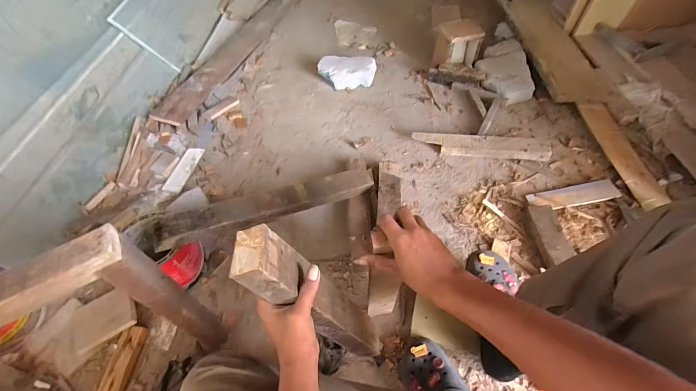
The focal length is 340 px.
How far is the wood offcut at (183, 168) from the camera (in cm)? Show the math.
Edges: (198, 148), (169, 192)
True span ≈ 16.7 cm
Span in pixels = √((198 - 169)² + (192 - 148)²) = 53 px
Distance = focal length · true span / span in pixels = 340 · 16.7 / 53 = 107.1 cm
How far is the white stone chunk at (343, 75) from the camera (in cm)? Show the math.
Edges: (316, 68), (376, 70)
True span ≈ 22.1 cm
Span in pixels = √((376 - 316)² + (70 - 68)²) = 60 px
Distance = focal length · true span / span in pixels = 340 · 22.1 / 60 = 125.2 cm
